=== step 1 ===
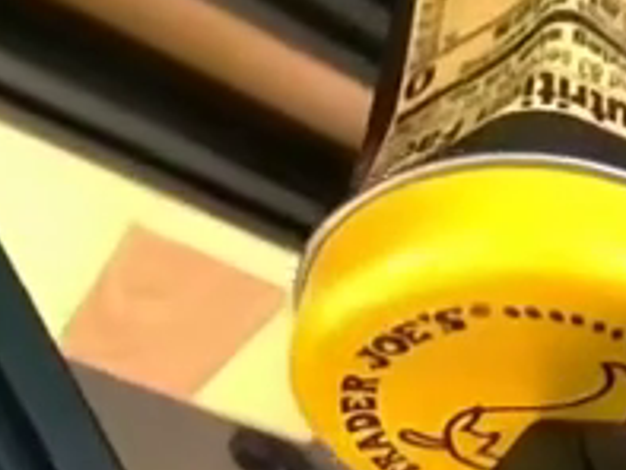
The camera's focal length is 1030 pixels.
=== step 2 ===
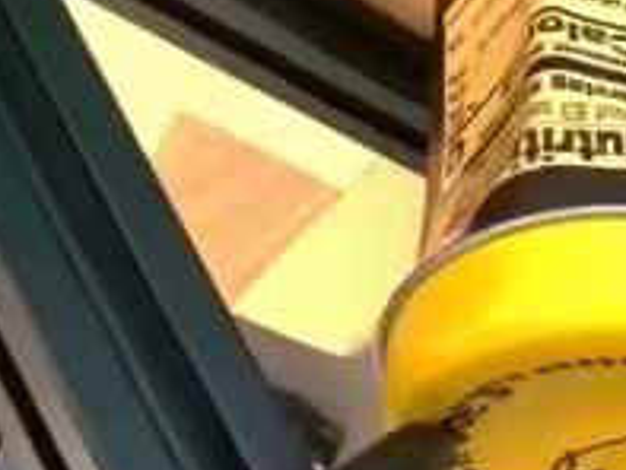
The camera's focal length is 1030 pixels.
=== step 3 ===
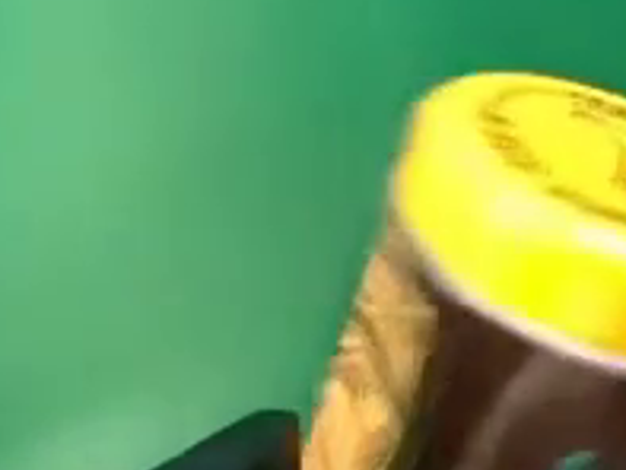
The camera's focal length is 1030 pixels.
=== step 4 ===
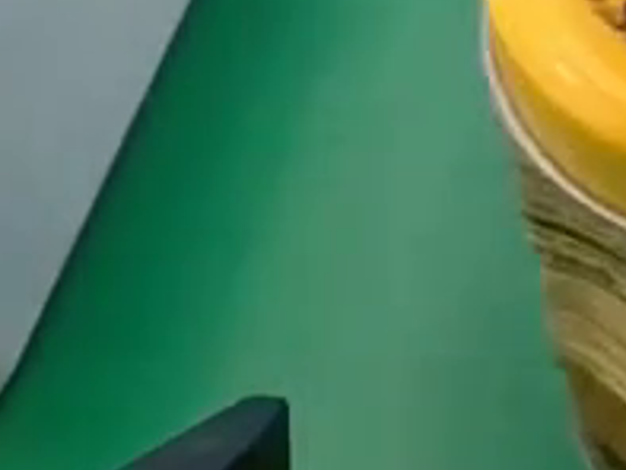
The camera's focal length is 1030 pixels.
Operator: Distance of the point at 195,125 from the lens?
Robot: 22.3 cm.
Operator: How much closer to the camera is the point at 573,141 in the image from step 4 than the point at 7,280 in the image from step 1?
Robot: 4.4 cm.
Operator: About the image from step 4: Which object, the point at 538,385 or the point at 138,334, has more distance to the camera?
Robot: The point at 138,334.
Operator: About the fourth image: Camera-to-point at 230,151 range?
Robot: 21.6 cm.
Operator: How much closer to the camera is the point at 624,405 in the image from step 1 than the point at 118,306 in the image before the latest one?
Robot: 5.9 cm.
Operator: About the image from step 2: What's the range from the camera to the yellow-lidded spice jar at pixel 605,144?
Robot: 10.2 cm.
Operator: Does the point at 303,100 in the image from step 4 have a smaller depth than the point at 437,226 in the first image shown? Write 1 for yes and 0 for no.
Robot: 0
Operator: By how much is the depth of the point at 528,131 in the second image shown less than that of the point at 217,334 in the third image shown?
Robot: 5.5 cm.
